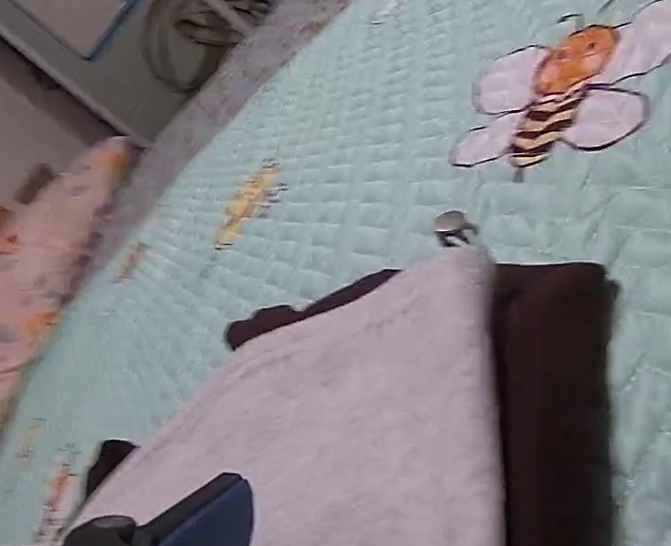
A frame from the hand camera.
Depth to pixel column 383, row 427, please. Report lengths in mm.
201 mm
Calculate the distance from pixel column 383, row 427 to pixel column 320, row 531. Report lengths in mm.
37 mm
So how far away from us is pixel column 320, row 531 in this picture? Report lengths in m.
0.192 m
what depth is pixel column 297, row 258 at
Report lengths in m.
0.402 m
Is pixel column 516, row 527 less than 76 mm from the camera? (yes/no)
no
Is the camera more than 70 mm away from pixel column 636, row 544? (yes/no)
yes
